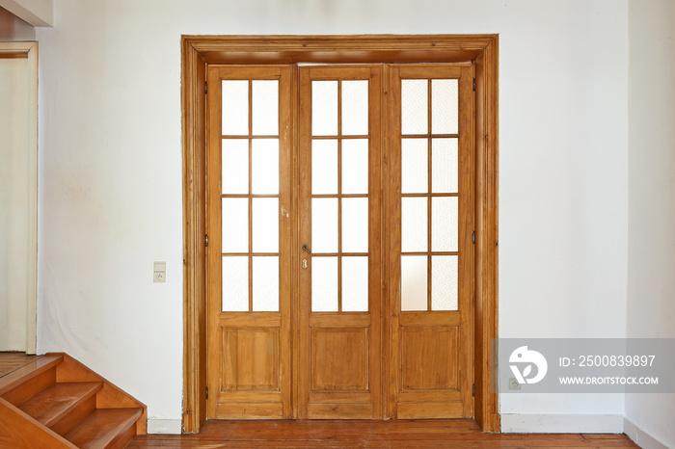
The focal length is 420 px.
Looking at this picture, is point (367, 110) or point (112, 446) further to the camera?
point (367, 110)

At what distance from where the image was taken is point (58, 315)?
2873mm

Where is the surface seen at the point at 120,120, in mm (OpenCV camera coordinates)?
(-1489, -710, 2865)

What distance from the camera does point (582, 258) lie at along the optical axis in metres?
2.88

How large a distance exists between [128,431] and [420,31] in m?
3.28

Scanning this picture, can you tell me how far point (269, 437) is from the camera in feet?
9.21

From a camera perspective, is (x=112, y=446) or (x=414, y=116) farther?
(x=414, y=116)

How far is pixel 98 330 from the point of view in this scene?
287 cm

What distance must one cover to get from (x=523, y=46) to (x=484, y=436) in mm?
2665

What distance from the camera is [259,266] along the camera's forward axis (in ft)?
10.1

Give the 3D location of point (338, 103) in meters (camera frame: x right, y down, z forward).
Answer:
(0.01, -0.89, 3.07)

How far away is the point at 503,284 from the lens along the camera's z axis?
288 centimetres

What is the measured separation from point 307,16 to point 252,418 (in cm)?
286

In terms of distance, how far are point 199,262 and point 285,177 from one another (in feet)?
2.82

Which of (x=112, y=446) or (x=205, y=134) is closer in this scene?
(x=112, y=446)

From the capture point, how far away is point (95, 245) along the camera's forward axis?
2875 millimetres

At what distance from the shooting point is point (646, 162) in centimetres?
273

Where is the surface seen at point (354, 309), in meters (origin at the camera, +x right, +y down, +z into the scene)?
(0.12, 0.63, 3.08)

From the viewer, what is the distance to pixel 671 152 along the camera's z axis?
8.37ft

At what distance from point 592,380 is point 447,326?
1.03 meters

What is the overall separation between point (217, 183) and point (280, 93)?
2.62 ft
